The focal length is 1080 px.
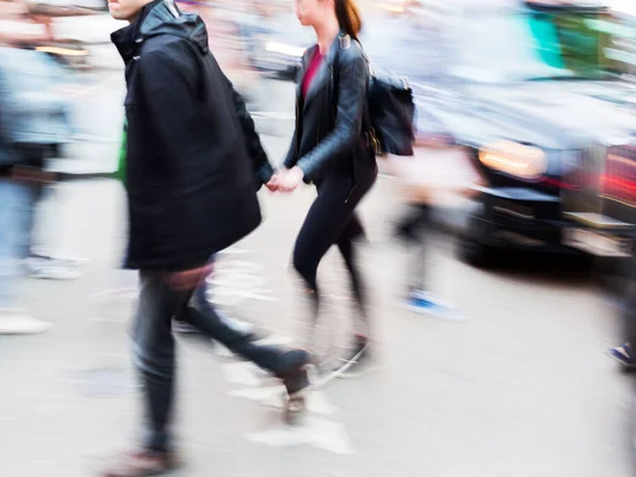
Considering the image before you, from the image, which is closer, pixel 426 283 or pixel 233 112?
pixel 233 112

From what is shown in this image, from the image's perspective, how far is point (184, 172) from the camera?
3572mm

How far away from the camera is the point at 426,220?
20.4ft

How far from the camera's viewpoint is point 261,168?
13.9 ft

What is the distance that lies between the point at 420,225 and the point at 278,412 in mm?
1893

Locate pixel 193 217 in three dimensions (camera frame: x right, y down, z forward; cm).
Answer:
(-42, -7, 363)

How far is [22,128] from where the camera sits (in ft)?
18.5

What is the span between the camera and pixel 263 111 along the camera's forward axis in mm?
13320

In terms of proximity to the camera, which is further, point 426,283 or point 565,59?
point 565,59

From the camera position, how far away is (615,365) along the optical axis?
18.2 feet

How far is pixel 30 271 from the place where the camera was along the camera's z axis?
6.77m

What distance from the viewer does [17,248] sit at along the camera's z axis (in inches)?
234

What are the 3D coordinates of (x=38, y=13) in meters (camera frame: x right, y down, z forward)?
(-1.71, -1.37, 6.57)

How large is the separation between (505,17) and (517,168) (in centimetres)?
173

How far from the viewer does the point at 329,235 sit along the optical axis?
4766 millimetres

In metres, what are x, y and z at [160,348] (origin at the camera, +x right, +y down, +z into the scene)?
(-0.55, 0.39, 3.79)

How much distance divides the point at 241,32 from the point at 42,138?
238 inches

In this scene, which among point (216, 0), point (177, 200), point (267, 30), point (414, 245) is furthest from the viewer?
point (267, 30)

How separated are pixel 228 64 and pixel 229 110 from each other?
4.52m

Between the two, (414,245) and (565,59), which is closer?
(414,245)

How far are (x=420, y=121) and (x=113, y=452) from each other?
3.97 m

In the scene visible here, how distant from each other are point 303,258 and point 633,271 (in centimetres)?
150

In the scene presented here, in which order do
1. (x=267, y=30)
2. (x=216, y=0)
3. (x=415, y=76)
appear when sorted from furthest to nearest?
(x=267, y=30)
(x=216, y=0)
(x=415, y=76)
